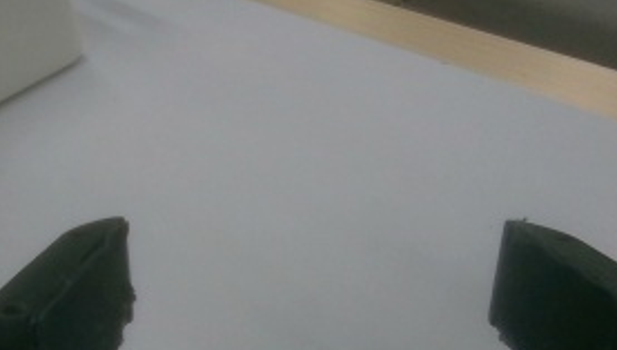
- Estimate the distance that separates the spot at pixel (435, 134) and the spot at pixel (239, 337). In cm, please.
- 17.1 centimeters.
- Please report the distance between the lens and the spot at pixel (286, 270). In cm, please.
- 22.5 centimeters.
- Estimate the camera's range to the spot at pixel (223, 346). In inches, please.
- 7.7 inches.
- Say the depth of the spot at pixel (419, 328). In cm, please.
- 20.6 centimeters.
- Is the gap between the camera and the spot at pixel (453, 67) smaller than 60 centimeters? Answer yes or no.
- Yes.
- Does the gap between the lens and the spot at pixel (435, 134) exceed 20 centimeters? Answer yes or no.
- Yes.
